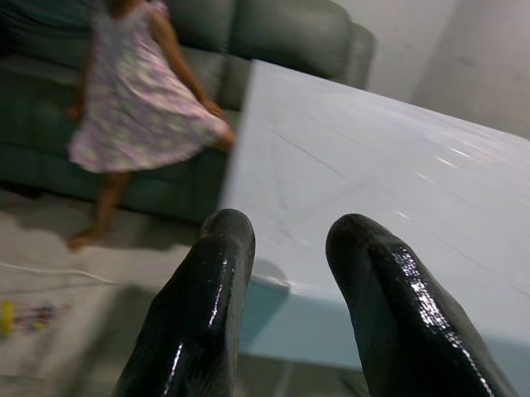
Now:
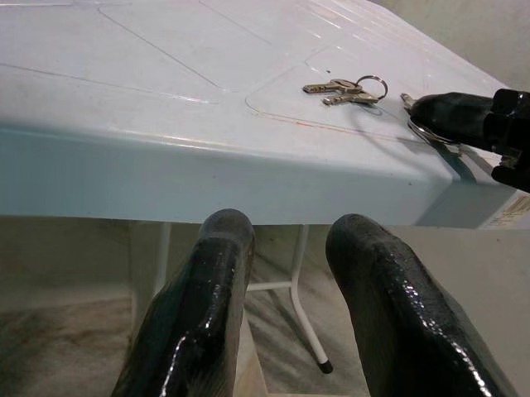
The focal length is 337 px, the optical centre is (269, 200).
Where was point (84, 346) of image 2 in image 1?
out of view
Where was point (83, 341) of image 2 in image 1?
out of view
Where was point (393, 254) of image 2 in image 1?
on the gripper
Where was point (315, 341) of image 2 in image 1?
out of view
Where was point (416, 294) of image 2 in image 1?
on the gripper
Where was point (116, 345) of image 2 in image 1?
out of view
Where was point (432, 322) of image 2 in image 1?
on the gripper
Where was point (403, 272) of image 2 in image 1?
on the gripper
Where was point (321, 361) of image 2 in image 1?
out of view
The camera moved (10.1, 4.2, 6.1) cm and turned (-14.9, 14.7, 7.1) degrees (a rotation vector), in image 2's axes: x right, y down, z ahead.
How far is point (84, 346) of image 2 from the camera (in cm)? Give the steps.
Same point in image 1: out of view, so can't triangulate
Estimated depth ≈ 79.8 cm
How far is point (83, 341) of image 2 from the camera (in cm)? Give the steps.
Same point in image 1: out of view, so can't triangulate
Estimated depth ≈ 80.2 cm
